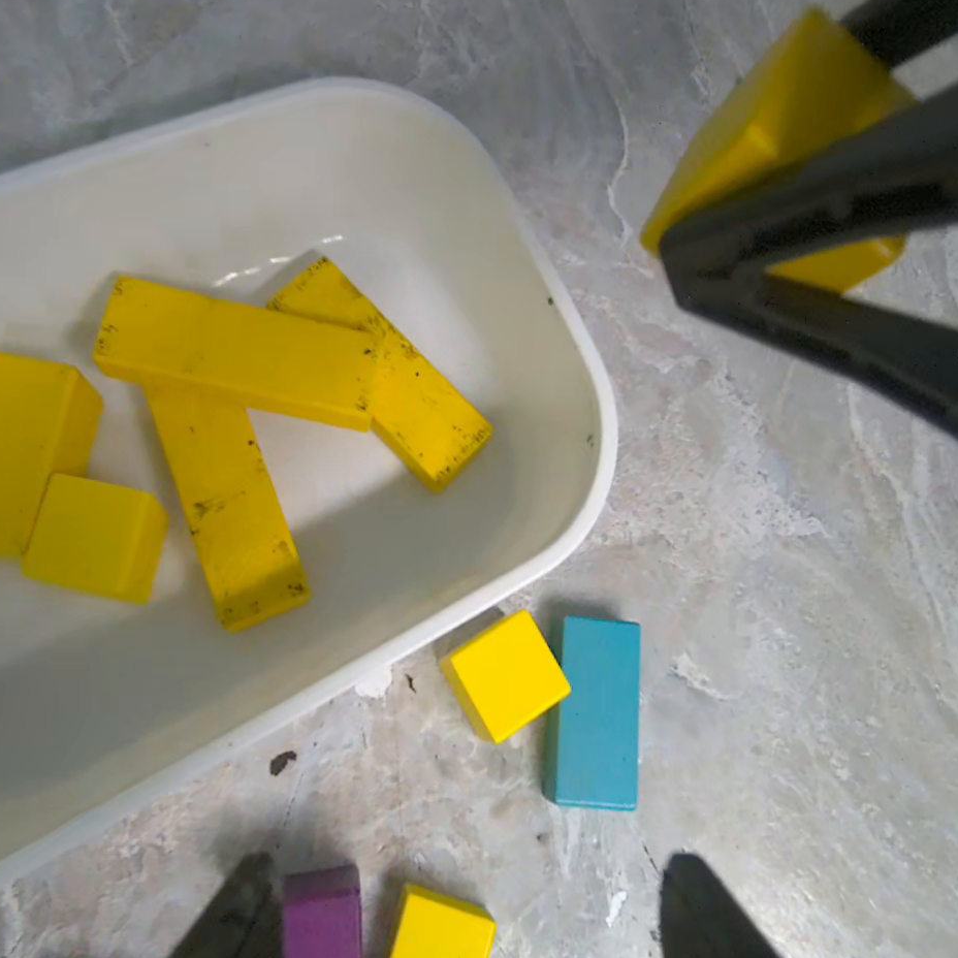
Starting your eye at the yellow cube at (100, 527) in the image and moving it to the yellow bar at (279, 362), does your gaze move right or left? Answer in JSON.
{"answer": "right"}
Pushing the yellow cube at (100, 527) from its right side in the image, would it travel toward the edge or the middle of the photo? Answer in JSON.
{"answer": "the edge"}
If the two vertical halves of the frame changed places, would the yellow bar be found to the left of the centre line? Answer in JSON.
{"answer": "no"}
